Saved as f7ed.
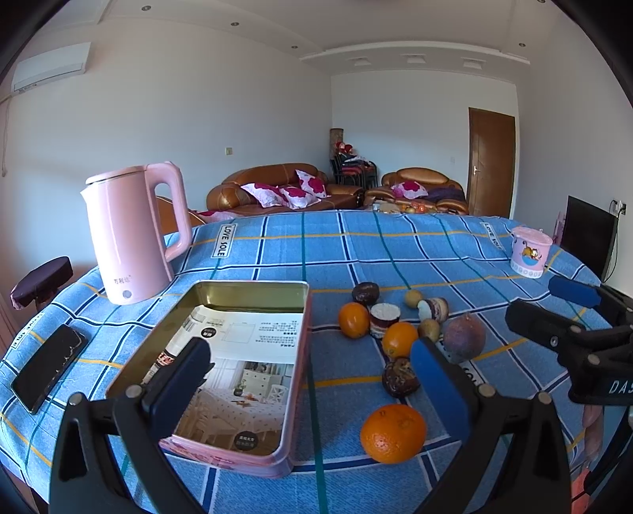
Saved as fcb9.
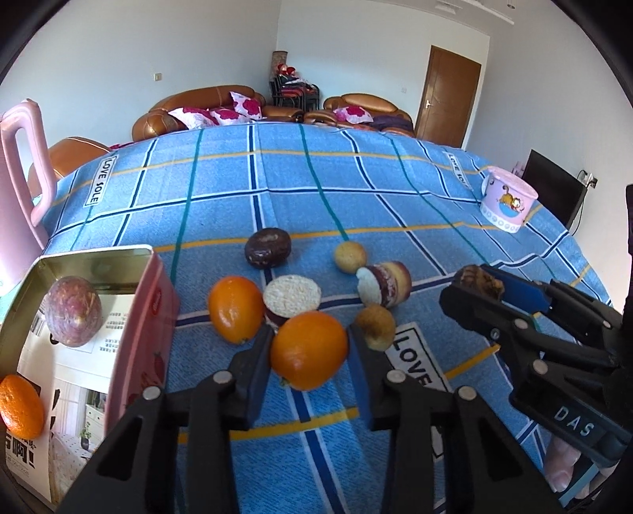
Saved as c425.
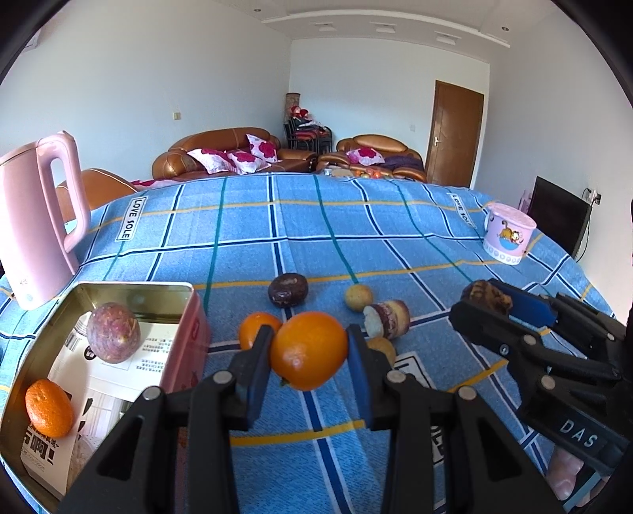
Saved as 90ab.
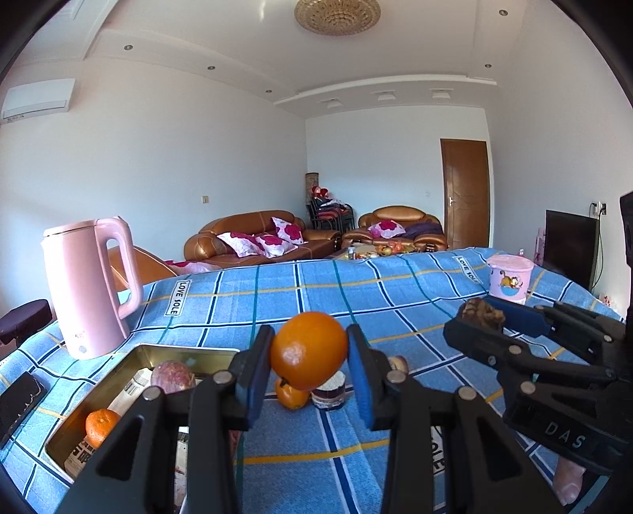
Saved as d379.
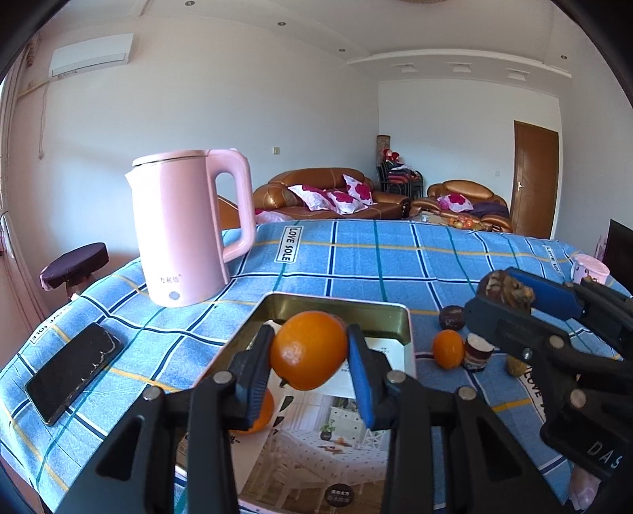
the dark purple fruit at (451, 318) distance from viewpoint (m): 0.244
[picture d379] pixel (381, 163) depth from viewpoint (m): 3.749
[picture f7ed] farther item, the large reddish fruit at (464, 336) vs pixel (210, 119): pixel (210, 119)
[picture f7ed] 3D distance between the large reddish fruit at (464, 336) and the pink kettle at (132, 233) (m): 0.450
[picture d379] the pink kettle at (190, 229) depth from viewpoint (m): 0.294
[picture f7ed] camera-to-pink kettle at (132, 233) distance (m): 0.297
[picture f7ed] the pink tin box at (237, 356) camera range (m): 0.232
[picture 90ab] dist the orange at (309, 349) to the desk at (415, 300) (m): 0.364
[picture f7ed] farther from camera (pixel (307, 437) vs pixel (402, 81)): pixel (402, 81)
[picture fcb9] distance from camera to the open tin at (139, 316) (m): 0.099
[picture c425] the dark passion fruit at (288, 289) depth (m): 0.213
